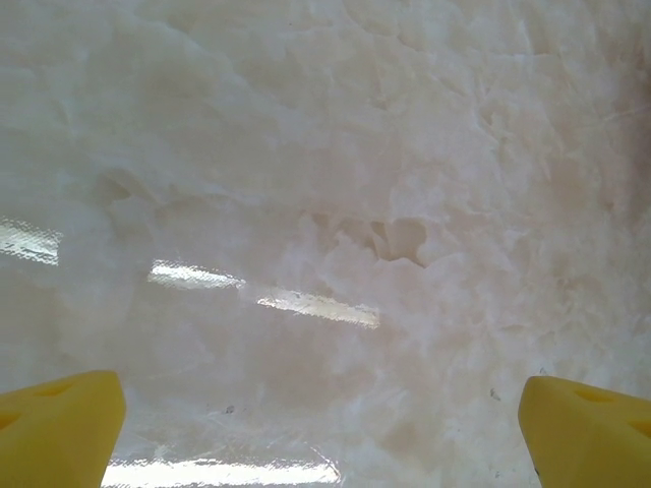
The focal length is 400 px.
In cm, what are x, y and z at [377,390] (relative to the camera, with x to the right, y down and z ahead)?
(3.3, 8.1, 22.5)

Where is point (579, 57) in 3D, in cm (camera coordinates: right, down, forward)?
(20.5, -15.0, 31.2)

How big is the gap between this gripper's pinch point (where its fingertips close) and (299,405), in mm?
119

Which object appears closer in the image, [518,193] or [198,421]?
[198,421]

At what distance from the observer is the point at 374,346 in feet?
0.735

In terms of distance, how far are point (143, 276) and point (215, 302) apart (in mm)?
33

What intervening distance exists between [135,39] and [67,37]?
25 millimetres

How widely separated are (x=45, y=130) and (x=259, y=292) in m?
0.111

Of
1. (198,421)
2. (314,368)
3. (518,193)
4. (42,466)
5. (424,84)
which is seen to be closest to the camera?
(42,466)

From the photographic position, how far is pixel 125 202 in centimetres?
16.8

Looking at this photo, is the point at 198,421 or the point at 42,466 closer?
the point at 42,466

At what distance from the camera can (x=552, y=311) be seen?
29.5 centimetres

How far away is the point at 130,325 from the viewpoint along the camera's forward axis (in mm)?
169

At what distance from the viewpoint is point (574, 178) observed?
30.8cm

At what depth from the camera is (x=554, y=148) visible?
297mm

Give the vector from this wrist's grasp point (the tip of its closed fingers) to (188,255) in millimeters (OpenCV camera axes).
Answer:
(-59, -31, 86)

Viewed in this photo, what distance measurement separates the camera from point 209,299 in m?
0.184

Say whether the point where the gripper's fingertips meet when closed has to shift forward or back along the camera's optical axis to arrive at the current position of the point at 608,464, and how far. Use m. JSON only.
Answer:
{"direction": "back", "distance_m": 0.027}

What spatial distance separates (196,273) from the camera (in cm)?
18.1

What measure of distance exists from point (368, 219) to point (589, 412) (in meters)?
0.160

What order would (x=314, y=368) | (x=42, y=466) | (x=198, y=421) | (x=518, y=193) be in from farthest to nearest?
(x=518, y=193) > (x=314, y=368) > (x=198, y=421) > (x=42, y=466)

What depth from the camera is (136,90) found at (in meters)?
0.170

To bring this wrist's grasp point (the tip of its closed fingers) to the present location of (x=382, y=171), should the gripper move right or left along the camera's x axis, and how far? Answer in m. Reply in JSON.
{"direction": "right", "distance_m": 0.036}

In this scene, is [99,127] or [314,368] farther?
[314,368]

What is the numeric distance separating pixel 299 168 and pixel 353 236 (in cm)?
4.7

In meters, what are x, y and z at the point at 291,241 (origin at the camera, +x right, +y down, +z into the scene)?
(-0.014, -0.003, 0.202)

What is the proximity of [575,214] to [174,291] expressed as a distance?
0.976 ft
